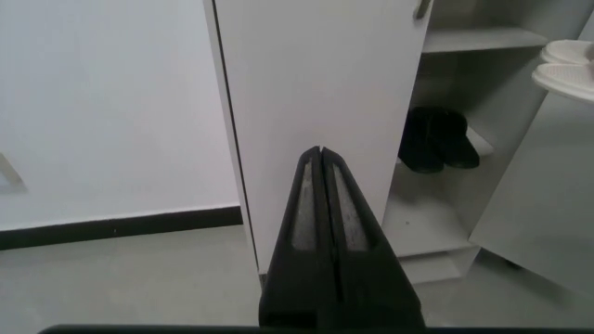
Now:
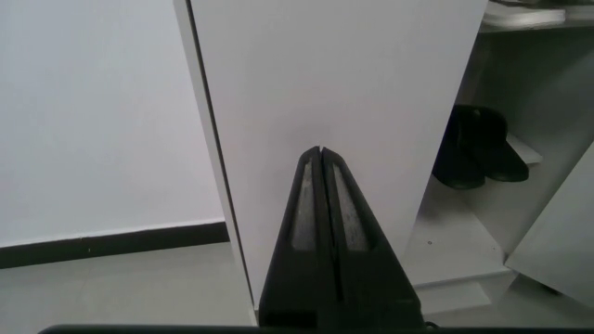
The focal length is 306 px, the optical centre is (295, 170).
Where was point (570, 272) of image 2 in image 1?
[516, 242]
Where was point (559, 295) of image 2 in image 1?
[519, 269]
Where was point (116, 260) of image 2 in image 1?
[138, 240]
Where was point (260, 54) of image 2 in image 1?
[271, 71]
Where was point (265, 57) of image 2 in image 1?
[274, 74]
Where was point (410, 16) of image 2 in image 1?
[374, 45]
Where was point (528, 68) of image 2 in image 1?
[484, 77]
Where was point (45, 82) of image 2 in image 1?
[90, 86]
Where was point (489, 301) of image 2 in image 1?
[459, 274]
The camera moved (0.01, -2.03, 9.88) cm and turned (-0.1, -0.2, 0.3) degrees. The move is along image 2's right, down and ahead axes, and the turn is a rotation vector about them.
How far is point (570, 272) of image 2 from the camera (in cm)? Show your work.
Match in image 1: (516, 242)
Lens distortion: small
Without the rotation = (516, 242) rotated by (0.1, 0.2, -0.3) degrees = (518, 240)
Shift in x = 518 − 570 = -52 px
Pixels from centre = 518 − 295 = 223 px
Depth = (focal length × move right − pixels from centre × move ahead) ÷ shift = (306 × 0.01 − 223 × 9.88) ÷ (-52) = (3.06 − 2203.24) ÷ (-52) = -2200.18 ÷ (-52) = 42.3 cm
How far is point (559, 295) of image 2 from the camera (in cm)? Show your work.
Match in image 1: (519, 269)
Lens distortion: small
Without the rotation = (519, 269) rotated by (0.1, 0.2, -0.3) degrees = (521, 267)
Shift in x = 521 − 559 = -38 px
Pixels from centre = 521 − 295 = 226 px
Depth = (focal length × move right − pixels from centre × move ahead) ÷ shift = (306 × 0.01 − 226 × 9.88) ÷ (-38) = (3.06 − 2232.88) ÷ (-38) = -2229.82 ÷ (-38) = 58.7 cm
